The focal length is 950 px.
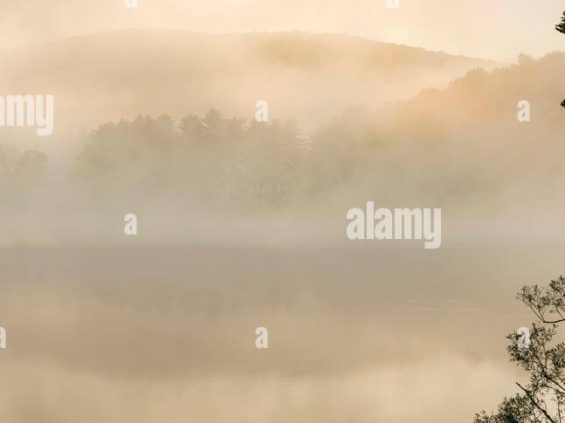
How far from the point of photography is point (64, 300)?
185 ft

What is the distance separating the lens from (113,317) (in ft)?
160

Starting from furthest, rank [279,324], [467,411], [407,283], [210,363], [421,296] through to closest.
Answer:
[407,283], [421,296], [279,324], [210,363], [467,411]

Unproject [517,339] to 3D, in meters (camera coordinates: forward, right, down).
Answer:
(17.35, 4.41, 2.41)

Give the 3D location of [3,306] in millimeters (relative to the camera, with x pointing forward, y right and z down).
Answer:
(54145, -15307, 5312)

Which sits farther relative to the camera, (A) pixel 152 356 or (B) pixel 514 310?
(B) pixel 514 310

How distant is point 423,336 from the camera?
4023 centimetres

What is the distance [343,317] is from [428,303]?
731 centimetres

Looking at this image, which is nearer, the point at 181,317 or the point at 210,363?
the point at 210,363

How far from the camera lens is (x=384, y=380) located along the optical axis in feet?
102

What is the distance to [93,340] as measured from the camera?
4135 cm

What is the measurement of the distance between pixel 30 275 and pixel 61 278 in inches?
199

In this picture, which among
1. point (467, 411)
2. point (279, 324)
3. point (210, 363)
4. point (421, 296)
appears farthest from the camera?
point (421, 296)

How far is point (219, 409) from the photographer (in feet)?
91.9

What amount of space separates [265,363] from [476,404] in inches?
438

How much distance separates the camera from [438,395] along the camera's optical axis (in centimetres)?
2821

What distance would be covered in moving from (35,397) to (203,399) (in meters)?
5.16

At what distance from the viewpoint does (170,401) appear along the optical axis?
96.1 feet

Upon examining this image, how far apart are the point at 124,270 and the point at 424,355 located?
48.2 metres

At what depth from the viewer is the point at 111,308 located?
173 feet

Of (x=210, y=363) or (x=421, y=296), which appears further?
(x=421, y=296)

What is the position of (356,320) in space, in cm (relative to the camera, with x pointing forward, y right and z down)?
(4675, 368, 543)

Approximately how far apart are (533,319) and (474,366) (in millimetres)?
13961
